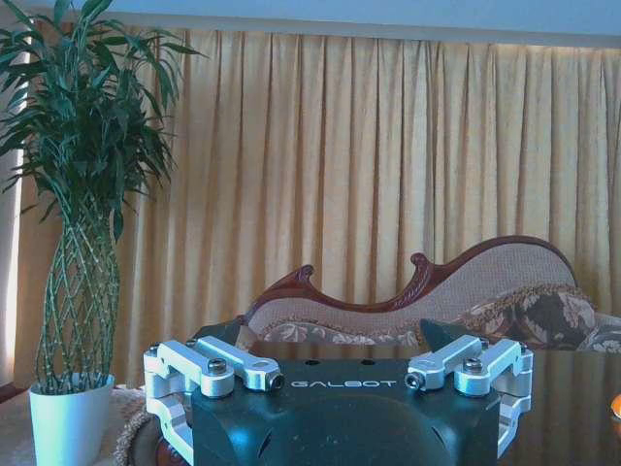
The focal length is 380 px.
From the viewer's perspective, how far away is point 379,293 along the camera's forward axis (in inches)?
93.77

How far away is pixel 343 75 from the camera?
242.6cm

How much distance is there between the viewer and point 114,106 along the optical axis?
60.83 inches

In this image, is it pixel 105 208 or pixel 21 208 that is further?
pixel 21 208

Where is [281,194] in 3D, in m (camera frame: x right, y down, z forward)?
(-0.195, -0.273, 2.398)

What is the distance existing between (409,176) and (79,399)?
6.809 ft

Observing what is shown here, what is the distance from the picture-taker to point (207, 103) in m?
2.391

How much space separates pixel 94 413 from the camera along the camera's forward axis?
164.6 centimetres

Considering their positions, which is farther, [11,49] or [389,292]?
[389,292]

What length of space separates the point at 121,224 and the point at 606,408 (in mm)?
1938

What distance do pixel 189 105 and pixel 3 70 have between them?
96.9cm

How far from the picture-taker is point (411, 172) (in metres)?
2.384

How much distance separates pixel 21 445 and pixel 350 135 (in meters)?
2.380

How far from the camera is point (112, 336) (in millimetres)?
1755

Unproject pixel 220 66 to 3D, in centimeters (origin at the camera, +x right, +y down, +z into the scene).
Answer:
(-58.5, -108.9, 240.1)

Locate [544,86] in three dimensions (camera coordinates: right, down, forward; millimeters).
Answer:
(1524, -995, 2480)

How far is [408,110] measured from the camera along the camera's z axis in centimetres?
241.0

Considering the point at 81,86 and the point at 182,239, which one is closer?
the point at 81,86

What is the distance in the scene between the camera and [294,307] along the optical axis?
1792 millimetres

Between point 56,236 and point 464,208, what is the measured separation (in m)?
2.569

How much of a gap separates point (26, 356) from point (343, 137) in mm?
2384
